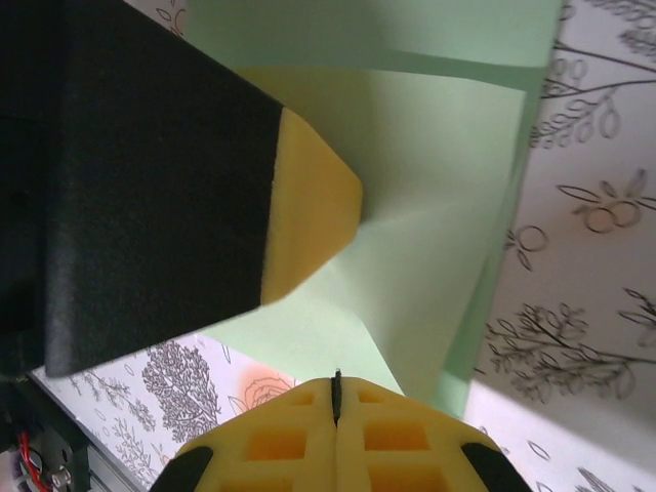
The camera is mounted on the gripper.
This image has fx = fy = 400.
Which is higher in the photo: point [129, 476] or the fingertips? the fingertips
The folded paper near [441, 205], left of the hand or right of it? right
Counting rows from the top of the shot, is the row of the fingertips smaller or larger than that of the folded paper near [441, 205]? larger
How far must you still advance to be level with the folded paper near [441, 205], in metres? about 0.020 metres
